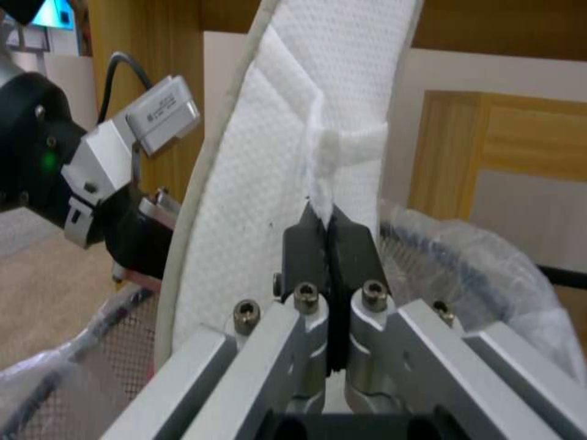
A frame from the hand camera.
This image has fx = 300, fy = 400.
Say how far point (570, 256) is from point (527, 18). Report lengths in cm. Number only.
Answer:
76.0
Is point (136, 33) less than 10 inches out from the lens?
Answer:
No.
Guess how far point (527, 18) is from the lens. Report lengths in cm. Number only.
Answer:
68.8
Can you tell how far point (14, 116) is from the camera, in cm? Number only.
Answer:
16.1
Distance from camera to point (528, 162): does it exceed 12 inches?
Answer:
Yes.
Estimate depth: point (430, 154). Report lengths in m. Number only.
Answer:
0.728
